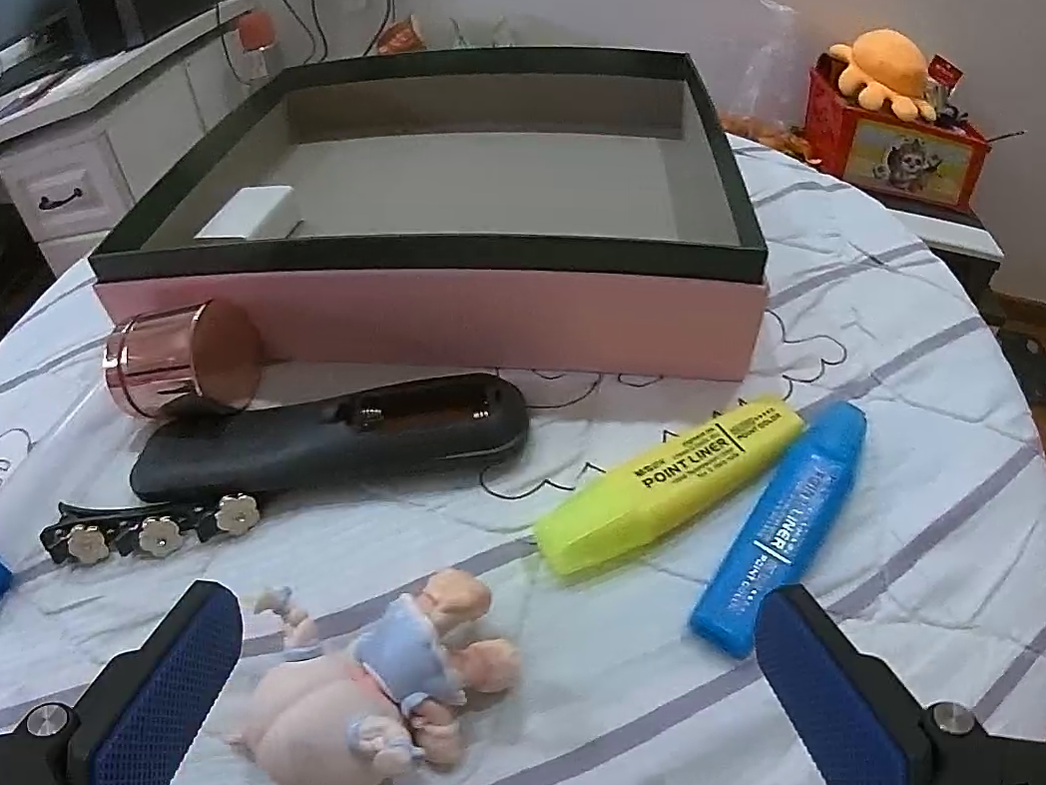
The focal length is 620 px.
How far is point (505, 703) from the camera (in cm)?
15.6
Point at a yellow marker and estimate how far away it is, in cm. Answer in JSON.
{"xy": [657, 490], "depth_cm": 18.2}
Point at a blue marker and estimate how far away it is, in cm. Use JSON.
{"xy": [780, 540], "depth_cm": 16.7}
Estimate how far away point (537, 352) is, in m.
0.23
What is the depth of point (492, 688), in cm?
15.6
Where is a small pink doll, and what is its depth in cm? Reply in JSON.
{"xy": [330, 725], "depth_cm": 12.7}
